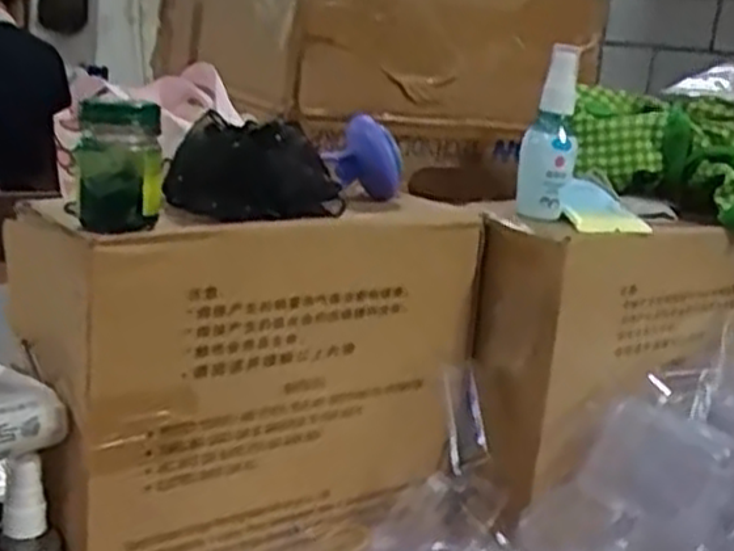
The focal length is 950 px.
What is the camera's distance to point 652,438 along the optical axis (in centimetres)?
63.3

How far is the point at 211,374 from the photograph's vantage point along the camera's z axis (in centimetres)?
55.6

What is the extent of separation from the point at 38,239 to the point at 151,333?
8.1cm

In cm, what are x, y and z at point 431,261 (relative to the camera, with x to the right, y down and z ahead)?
(4.4, -0.9, 64.3)

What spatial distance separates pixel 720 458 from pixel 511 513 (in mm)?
143

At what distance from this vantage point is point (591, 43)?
0.953 metres

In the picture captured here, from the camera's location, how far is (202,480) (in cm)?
57.2

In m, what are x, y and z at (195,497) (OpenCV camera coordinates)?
(-0.102, 0.133, 0.573)

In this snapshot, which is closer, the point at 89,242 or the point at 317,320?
the point at 89,242

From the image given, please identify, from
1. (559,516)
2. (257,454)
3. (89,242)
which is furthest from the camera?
(559,516)

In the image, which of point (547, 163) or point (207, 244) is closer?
point (207, 244)

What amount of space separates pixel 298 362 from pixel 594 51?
0.519 metres

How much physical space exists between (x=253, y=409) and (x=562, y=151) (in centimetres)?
27.9

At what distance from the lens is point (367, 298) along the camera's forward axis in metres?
0.617

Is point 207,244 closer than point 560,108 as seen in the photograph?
Yes

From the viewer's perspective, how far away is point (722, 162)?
725 millimetres

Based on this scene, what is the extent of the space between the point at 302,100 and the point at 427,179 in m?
0.141

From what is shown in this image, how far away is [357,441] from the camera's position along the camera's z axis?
2.087 feet

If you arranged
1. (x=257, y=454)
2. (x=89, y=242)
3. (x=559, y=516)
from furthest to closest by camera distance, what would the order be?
(x=559, y=516)
(x=257, y=454)
(x=89, y=242)

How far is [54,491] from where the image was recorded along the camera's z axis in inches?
21.35

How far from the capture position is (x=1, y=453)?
1.710 ft

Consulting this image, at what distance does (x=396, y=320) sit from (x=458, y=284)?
54mm

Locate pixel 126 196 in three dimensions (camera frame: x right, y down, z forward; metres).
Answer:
(-0.126, -0.042, 0.507)
